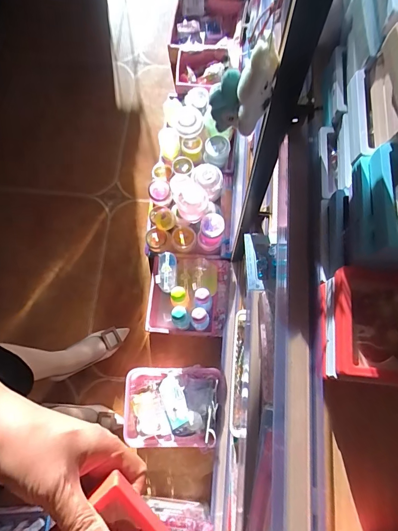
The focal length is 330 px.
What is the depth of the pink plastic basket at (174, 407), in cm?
93.4
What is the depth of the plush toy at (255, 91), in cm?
36.0
